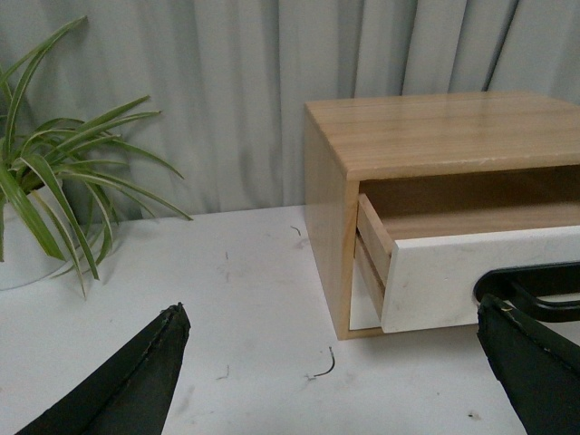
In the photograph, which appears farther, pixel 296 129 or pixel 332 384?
pixel 296 129

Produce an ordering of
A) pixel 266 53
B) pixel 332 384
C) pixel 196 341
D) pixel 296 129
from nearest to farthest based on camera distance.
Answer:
pixel 332 384 → pixel 196 341 → pixel 266 53 → pixel 296 129

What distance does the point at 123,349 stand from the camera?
0.260ft

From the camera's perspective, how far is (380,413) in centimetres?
33.6

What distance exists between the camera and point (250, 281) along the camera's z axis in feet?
1.637

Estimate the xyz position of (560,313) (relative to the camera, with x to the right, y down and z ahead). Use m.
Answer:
(0.168, 0.056, 0.222)

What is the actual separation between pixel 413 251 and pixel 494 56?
0.491m

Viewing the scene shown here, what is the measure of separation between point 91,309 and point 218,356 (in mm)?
189

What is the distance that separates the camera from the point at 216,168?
0.605 m

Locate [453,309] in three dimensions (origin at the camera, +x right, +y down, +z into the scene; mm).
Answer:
(114, 61, 251)

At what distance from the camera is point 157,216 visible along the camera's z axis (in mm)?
637

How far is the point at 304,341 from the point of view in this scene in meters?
0.408

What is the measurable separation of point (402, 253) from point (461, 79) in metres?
0.463

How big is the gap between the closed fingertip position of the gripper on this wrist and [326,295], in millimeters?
360

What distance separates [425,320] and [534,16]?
0.521m

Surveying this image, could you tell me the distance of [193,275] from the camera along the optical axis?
0.510 meters

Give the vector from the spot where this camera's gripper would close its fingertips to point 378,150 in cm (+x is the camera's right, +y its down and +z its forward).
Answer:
(7.3, -8.8, 23.2)

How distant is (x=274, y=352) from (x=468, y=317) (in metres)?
0.214

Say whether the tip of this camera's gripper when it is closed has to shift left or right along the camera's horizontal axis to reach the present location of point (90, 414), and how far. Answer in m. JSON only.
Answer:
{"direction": "left", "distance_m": 0.044}

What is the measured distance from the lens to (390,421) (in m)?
0.330

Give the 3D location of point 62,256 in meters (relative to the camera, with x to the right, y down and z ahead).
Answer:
(-0.281, 0.042, 0.443)

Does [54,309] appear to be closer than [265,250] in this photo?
Yes

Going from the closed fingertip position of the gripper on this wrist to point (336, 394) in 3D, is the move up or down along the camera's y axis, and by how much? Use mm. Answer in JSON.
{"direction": "down", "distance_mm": 147}

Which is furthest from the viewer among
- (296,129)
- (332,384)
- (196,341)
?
(296,129)

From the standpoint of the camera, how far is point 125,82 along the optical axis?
0.514 meters

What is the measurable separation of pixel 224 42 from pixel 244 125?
0.122 meters

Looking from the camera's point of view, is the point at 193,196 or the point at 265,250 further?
the point at 193,196
